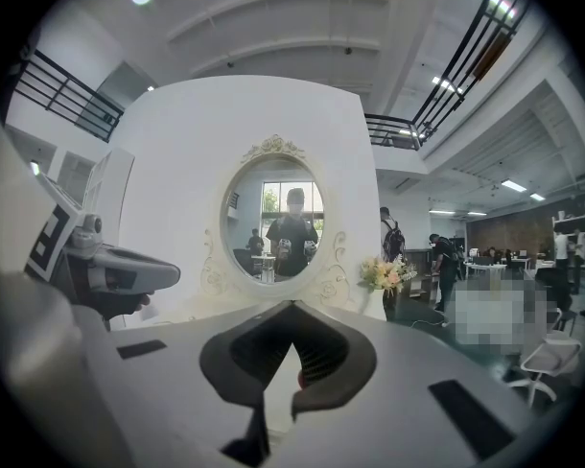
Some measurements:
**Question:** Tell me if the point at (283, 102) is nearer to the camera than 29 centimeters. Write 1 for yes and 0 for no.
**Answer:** 0

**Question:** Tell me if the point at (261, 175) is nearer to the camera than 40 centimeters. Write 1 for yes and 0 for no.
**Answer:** 0

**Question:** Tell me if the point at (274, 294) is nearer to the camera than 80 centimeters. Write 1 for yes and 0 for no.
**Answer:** 1

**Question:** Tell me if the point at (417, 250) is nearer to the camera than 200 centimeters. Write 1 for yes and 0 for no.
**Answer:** 0

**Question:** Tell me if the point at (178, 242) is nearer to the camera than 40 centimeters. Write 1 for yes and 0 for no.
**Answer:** 0

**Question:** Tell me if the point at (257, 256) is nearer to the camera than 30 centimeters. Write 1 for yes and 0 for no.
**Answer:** 0

